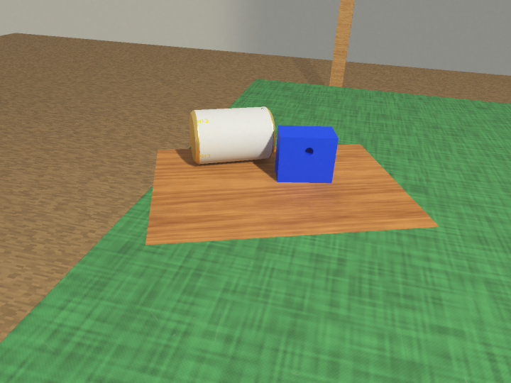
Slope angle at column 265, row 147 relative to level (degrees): 80
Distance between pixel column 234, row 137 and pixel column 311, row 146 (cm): 10
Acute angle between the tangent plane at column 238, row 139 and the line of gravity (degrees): 12
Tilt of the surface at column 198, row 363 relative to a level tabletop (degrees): 0
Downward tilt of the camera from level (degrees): 30
